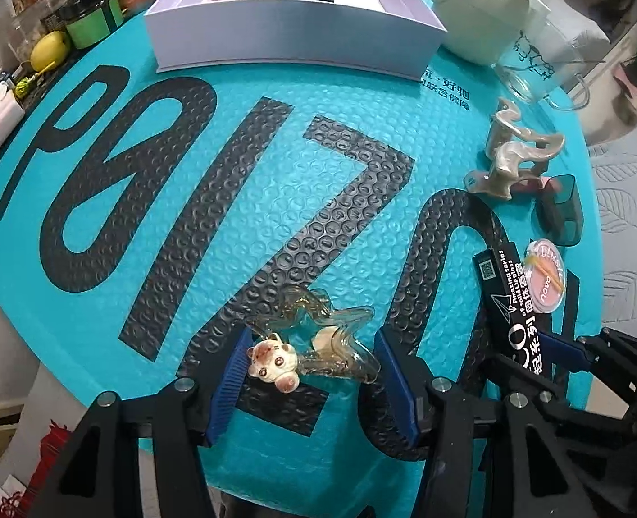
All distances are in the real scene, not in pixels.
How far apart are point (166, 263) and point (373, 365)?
0.11 metres

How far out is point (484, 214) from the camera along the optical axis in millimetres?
167

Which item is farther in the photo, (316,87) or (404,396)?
(316,87)

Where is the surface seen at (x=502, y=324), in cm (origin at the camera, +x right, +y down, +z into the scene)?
(11.1, 3.9, 13.6)

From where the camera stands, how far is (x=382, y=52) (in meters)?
0.17

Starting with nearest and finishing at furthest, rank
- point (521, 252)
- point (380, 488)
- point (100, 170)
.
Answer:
point (380, 488), point (100, 170), point (521, 252)

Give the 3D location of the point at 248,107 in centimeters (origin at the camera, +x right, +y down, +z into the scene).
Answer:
(-4.5, -9.9, 15.8)

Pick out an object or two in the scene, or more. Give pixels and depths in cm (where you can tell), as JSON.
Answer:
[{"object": "white open box", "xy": [293, 12]}, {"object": "small animal charm", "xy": [273, 360], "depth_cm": 9.8}, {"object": "teal bubble mat", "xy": [221, 133], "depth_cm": 15.1}, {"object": "cream kettle", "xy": [484, 2]}]

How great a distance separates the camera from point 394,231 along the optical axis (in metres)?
0.15

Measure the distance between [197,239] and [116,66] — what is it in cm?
21.0

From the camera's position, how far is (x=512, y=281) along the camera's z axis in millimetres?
136

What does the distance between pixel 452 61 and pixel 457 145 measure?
13.7cm

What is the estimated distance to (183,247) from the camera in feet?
0.43

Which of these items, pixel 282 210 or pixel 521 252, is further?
pixel 521 252

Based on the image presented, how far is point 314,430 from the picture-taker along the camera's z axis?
0.387 feet

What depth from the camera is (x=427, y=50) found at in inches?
6.25

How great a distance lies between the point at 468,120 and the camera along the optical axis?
18.9 centimetres

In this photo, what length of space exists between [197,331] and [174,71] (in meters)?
0.20
